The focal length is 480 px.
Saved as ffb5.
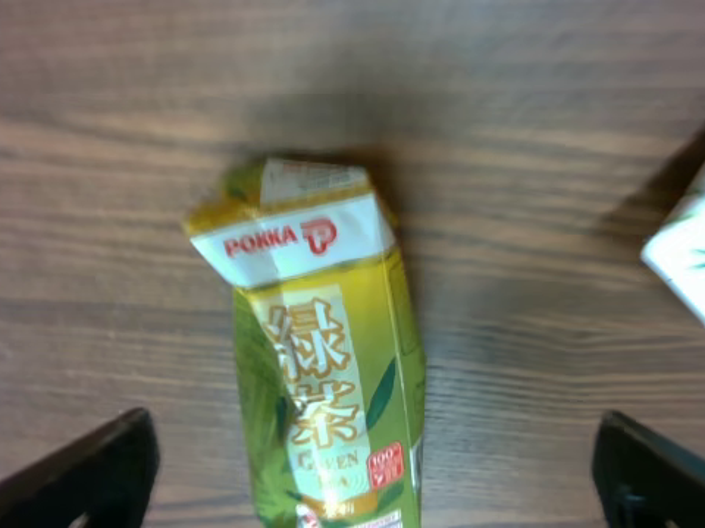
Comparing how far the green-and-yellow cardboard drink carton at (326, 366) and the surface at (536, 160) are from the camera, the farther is the surface at (536, 160).
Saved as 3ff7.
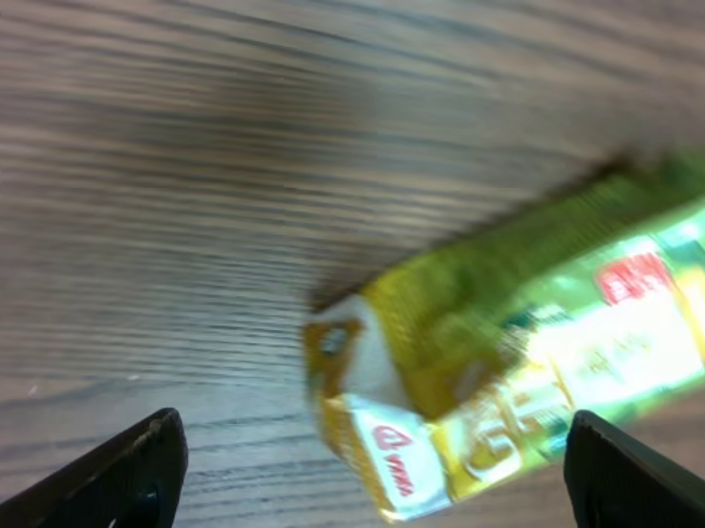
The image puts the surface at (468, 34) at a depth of 14.1 centimeters.
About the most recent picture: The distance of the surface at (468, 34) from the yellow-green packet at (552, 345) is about 9.4 centimeters.
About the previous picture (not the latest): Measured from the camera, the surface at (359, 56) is 15.5 centimeters away.
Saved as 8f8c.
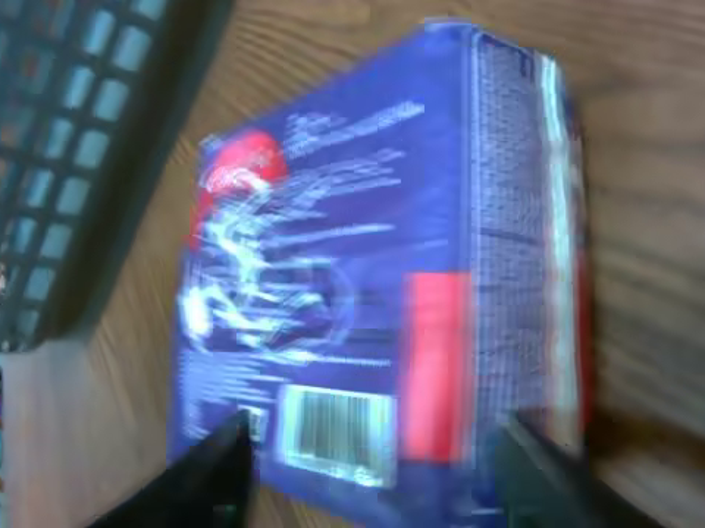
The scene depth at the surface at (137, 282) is 36.2 centimeters.
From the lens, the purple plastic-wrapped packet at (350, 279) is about 11.5 centimeters away.
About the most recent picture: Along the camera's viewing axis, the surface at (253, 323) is 13.7 centimeters out.
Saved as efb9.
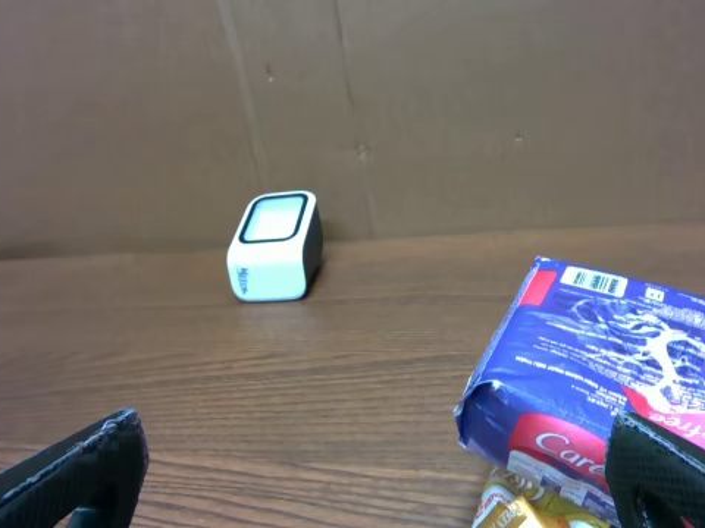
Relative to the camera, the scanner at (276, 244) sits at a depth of 53.1 centimeters.
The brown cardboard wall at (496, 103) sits 55.3 centimeters from the camera.
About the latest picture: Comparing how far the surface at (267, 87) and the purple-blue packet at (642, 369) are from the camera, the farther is the surface at (267, 87).
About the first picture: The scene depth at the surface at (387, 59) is 15.4 centimeters.
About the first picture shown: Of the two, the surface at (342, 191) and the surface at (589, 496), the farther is the surface at (589, 496).
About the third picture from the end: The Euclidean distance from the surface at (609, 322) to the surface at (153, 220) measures 13.6 centimeters.
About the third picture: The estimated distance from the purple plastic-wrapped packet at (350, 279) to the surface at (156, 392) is 23.5 centimeters.
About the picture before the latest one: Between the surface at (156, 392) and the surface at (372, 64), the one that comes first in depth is the surface at (372, 64).
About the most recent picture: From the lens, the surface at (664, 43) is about 48.4 centimeters away.
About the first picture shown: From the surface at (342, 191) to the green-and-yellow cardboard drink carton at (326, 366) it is 4.8 centimeters.
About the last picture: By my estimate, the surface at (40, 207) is 80.9 centimeters from the camera.
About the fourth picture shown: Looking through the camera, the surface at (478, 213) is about 62.0 centimeters away.
